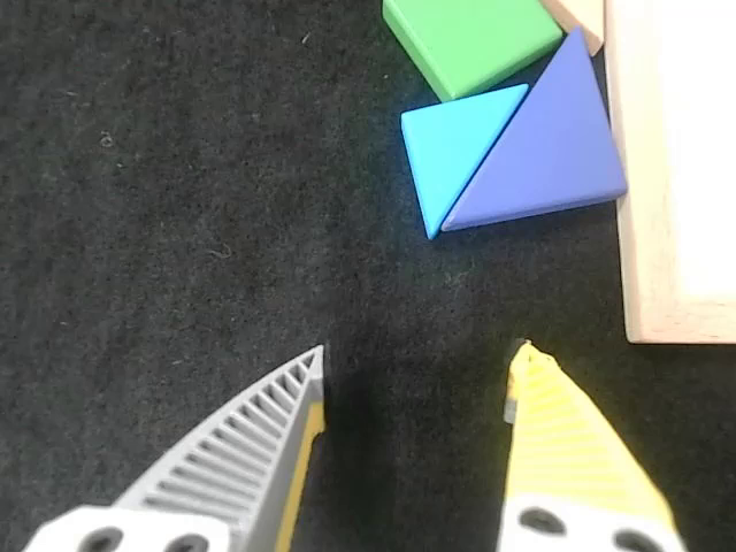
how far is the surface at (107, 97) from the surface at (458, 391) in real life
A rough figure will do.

13 centimeters.

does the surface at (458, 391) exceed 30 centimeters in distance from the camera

No.

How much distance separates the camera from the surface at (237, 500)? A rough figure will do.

8 centimeters.

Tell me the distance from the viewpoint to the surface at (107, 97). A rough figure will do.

15 centimeters.

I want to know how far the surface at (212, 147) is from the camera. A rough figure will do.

15 centimeters.

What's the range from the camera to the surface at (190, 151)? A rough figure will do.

15 centimeters.

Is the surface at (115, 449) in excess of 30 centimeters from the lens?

No.

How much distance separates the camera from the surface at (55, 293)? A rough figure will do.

15 centimeters.

